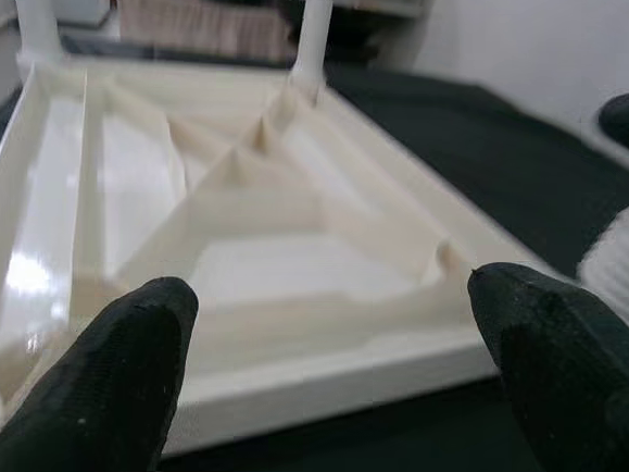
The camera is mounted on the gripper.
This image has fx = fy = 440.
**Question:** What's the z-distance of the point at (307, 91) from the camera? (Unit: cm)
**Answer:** Approximately 52 cm.

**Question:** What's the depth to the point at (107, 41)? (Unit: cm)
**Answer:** Approximately 76 cm.

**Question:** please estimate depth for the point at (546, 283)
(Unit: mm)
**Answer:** Approximately 82 mm.

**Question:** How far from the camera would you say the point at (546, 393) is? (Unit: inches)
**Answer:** Approximately 3 in.

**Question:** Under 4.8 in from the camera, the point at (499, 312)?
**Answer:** Yes.

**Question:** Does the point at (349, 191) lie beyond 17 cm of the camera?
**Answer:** Yes.

